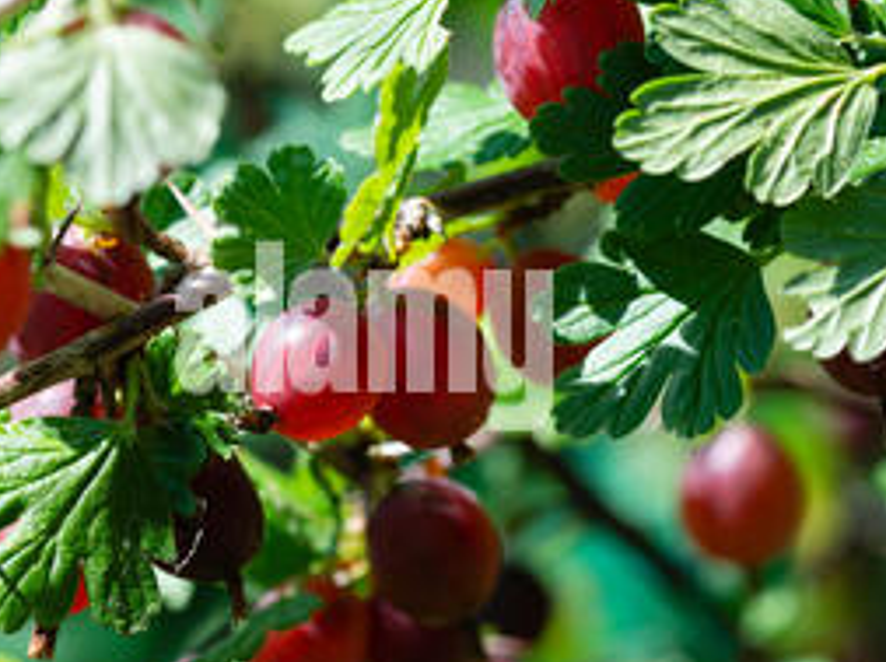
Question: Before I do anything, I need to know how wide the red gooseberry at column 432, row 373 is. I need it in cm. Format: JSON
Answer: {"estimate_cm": 1.3}

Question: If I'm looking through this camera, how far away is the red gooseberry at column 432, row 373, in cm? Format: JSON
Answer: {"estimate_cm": 29.9}

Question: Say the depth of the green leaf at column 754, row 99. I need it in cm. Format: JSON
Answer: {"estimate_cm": 28.2}

